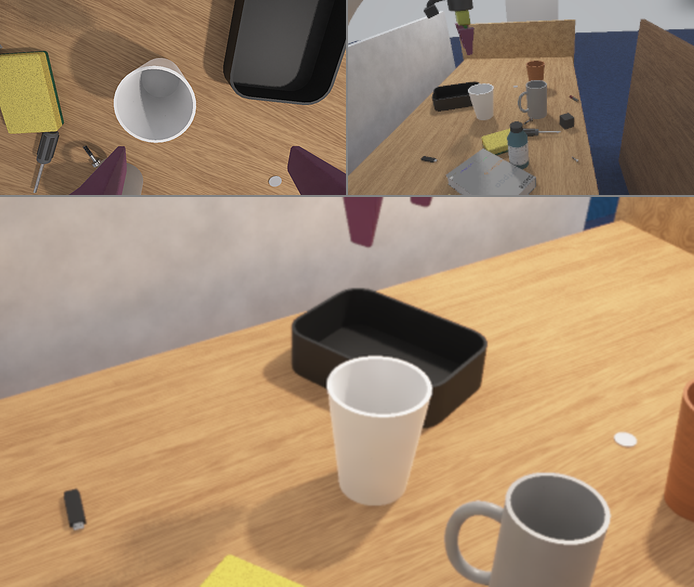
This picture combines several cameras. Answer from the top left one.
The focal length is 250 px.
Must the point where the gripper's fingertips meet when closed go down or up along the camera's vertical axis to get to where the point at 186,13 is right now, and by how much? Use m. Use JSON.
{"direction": "up", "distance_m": 0.138}

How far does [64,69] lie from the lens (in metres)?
0.35

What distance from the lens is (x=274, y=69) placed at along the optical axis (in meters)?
0.34

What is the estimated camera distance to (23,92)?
33.0cm

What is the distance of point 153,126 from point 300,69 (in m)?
0.21

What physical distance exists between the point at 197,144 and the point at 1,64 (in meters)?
0.28

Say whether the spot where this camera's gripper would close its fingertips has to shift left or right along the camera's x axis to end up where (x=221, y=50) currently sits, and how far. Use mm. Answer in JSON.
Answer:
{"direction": "right", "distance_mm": 45}

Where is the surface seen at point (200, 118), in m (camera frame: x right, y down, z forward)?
(0.040, 0.031, 0.368)

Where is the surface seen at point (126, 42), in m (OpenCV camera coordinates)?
(-0.061, -0.072, 0.332)

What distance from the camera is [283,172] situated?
398 millimetres

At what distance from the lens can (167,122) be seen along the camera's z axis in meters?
0.29

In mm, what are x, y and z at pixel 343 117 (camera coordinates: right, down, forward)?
(246, 29, 365)

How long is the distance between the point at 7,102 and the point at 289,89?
38.0cm

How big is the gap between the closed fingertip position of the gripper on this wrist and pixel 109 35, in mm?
246

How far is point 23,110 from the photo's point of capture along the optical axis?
0.34 meters

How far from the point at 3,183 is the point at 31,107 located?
169 millimetres

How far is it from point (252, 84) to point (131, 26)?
0.18 meters

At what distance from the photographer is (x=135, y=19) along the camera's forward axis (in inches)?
12.68

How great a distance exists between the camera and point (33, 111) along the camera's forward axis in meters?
0.34

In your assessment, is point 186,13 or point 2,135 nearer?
point 186,13

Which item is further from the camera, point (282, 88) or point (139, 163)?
point (139, 163)

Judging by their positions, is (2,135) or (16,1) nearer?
(16,1)

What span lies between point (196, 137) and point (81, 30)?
217 millimetres

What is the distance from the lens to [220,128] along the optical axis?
0.37 meters

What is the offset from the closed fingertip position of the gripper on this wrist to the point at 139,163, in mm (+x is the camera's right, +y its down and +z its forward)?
(-71, 70, 260)
